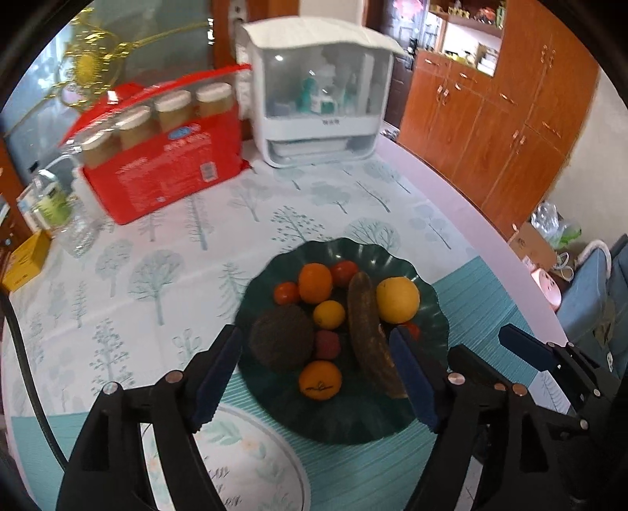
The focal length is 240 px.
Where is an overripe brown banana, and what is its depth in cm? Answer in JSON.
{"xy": [366, 335], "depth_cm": 22.6}
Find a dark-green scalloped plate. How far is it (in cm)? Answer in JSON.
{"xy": [393, 427], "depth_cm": 18.4}
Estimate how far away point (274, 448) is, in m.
0.189
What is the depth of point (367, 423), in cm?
19.4
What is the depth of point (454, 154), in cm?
149.5
